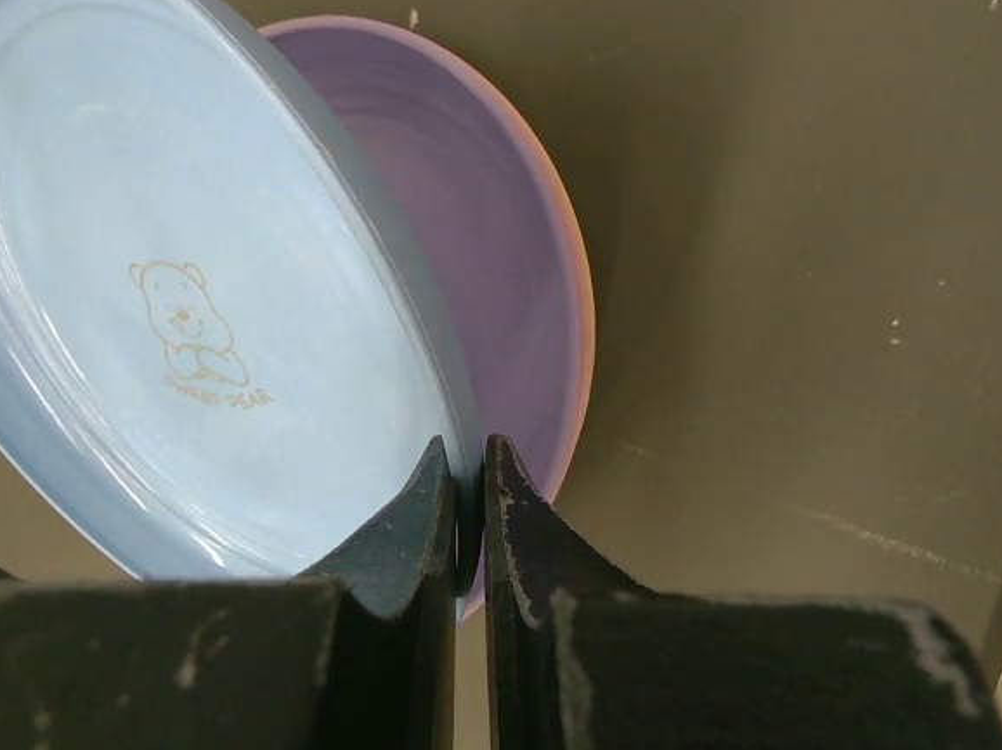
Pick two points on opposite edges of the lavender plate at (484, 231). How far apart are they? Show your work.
True size ≈ 13.8 cm
Edges: (362, 17), (583, 413)
Apparent size = √((583 - 362)² + (413 - 17)²) = 453 px
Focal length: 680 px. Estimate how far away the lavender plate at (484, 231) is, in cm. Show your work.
Distance = focal length · true size / apparent size = 680 · 13.8 / 453 = 20.7 cm
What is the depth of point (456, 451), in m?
0.125
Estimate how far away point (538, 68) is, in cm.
21.5
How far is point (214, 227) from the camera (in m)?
0.155
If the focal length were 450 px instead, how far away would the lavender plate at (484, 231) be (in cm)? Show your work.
Distance = focal length · true size / apparent size = 450 · 13.8 / 453 = 13.7 cm
